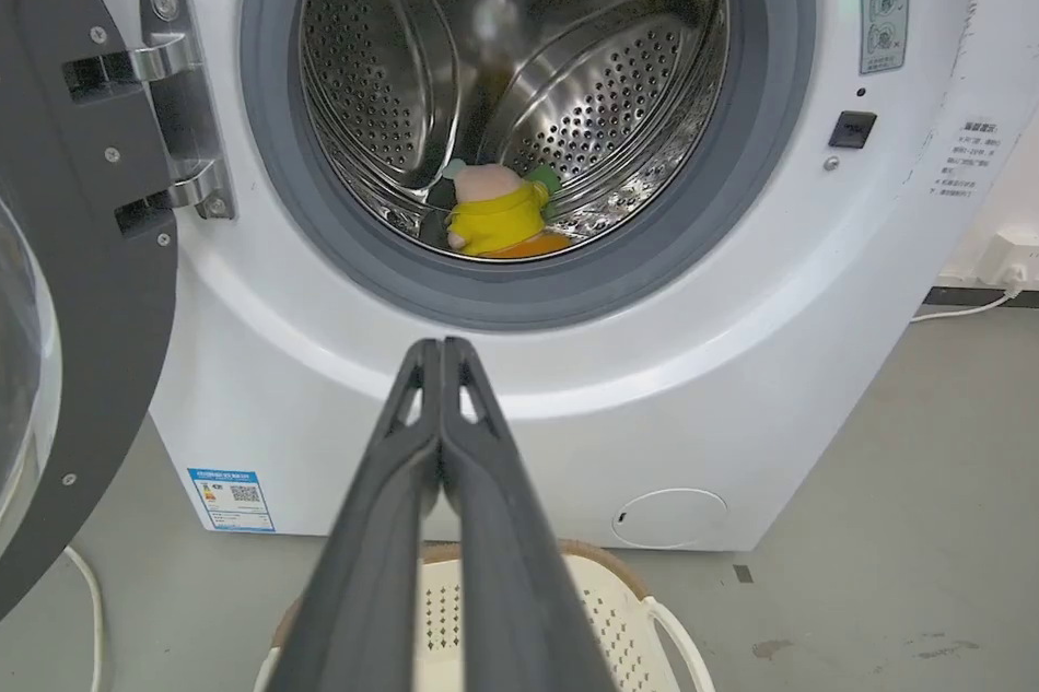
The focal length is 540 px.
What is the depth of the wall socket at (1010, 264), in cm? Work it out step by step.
Physical size ~ 10.9 cm
Edges: (999, 285), (1031, 231)
Apparent size = sqrt((1031 - 999)**2 + (285 - 231)**2) = 63 px
Distance from the camera = focal length * physical size / apparent size = 540 * 10.9 / 63 = 93.4 cm
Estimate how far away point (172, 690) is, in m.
0.510
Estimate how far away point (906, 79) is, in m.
0.314
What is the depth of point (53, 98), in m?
0.252
